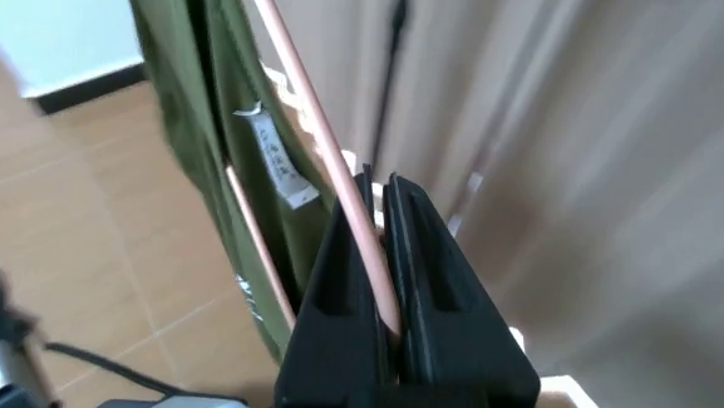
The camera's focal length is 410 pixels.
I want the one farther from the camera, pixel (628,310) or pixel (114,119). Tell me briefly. In this photo, of pixel (628,310) and pixel (114,119), the more distant one is pixel (114,119).
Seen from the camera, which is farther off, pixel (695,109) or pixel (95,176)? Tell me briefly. Of the two, pixel (695,109) and pixel (95,176), the farther is pixel (95,176).
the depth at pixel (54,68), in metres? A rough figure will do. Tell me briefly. The camera is separated from pixel (54,68) by 1.5 metres.
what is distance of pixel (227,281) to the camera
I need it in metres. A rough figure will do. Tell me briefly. Measured from the camera, pixel (227,281) is 1.2 metres away.
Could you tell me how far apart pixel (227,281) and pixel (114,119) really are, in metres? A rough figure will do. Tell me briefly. distance from pixel (227,281) to pixel (114,119) is roughly 0.9 metres
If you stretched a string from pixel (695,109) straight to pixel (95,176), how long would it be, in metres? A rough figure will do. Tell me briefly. Measured in 3D, the distance from pixel (695,109) to pixel (95,176) is 1.6 metres.
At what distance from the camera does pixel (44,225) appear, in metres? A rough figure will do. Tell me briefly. Looking through the camera, pixel (44,225) is about 1.3 metres away.
